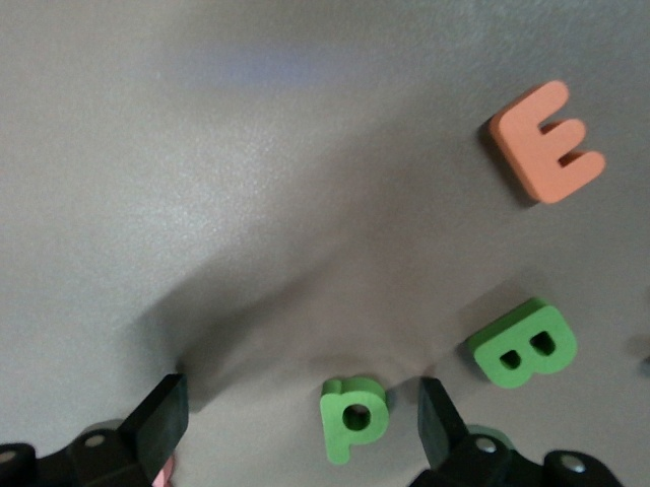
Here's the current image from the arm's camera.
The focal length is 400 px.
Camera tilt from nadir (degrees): 17
